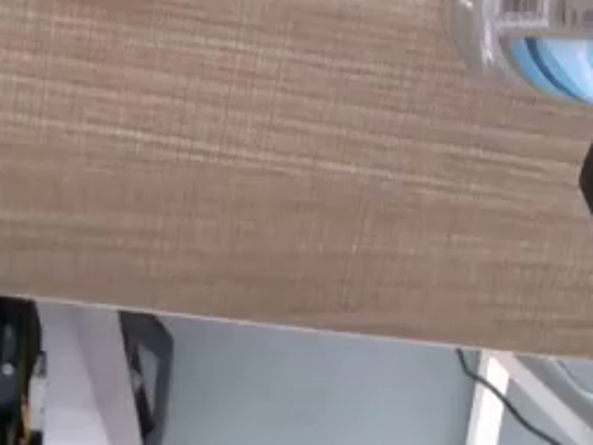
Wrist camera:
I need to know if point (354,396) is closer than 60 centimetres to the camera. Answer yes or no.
No.
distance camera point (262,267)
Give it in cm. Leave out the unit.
29.4
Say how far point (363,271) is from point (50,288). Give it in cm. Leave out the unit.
12.0
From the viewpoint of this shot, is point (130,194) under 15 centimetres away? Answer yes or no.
No.
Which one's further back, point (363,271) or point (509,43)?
point (363,271)
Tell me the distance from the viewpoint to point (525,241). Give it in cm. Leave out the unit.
31.5
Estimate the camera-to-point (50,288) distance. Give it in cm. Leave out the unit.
27.9
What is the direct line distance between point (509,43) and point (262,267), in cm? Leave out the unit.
12.0
